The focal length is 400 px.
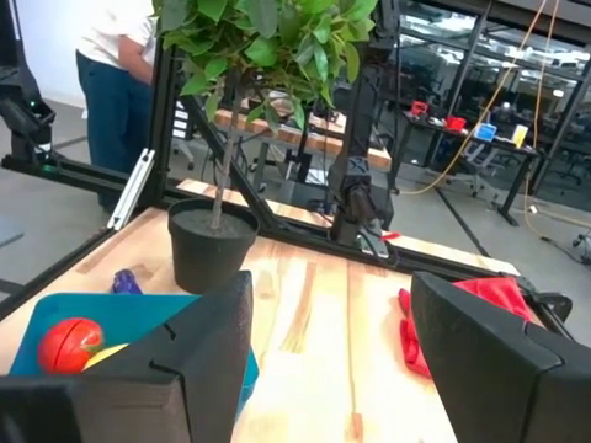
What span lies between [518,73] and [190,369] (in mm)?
4862

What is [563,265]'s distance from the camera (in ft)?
10.969

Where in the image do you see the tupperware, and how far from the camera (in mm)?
(37,332), 348 mm

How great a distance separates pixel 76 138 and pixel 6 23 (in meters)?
3.167

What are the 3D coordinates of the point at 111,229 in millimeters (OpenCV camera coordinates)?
(-287, 12, 632)

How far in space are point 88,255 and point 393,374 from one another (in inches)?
16.97

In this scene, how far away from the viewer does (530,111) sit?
4156 millimetres

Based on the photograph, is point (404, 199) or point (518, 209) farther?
point (518, 209)

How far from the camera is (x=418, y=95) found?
4318 millimetres

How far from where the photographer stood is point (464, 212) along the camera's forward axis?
13.417 feet

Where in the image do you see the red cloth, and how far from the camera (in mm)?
(502, 294), 622 mm

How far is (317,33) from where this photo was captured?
0.359 metres

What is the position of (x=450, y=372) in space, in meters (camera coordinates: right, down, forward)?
(0.033, 0.033, 0.086)

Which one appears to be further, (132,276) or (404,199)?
(404,199)

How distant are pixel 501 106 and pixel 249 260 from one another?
4.313m

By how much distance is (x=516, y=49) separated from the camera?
3972 millimetres

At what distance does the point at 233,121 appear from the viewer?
46.3cm

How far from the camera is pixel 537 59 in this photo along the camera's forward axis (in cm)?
398.5
